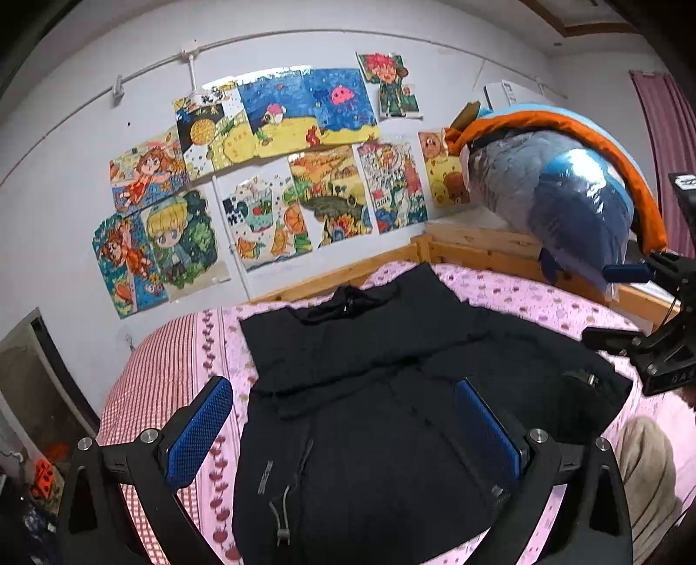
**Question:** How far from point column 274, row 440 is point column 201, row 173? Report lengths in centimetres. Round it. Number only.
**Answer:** 85

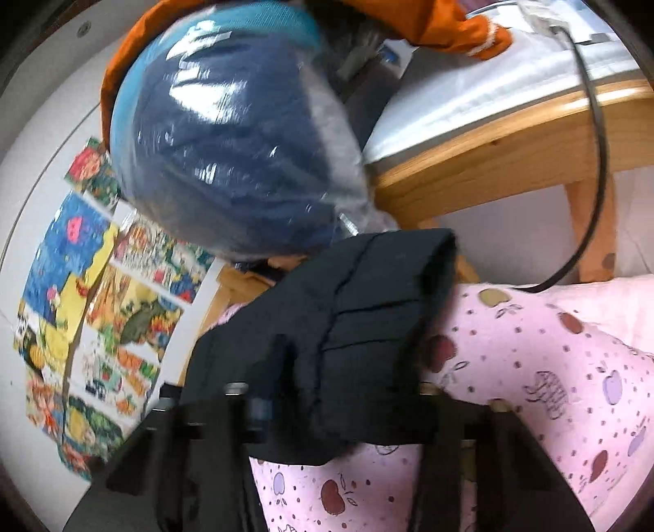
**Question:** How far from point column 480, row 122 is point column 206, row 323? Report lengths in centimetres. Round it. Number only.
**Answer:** 89

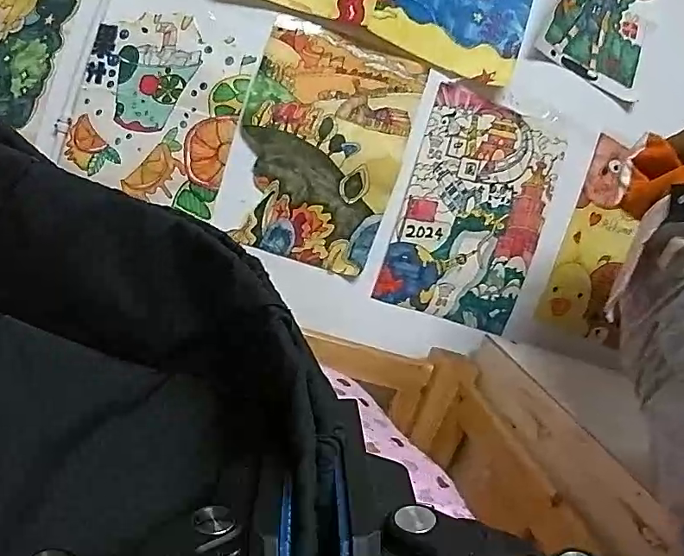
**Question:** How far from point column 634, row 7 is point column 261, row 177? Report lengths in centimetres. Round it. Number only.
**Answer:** 77

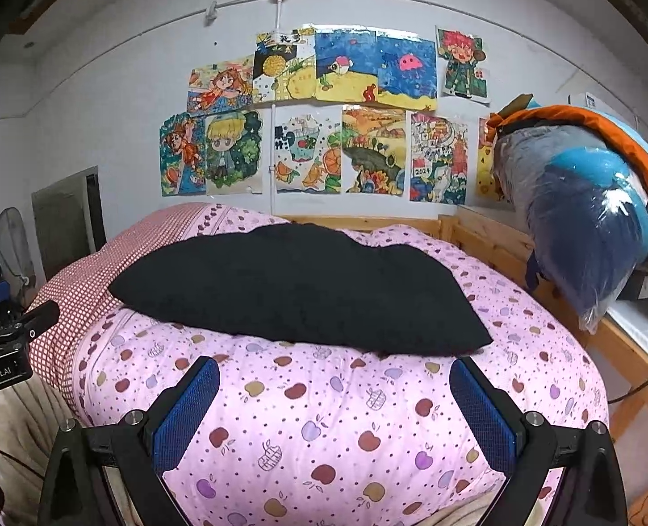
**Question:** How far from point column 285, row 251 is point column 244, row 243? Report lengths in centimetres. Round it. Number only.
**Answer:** 7

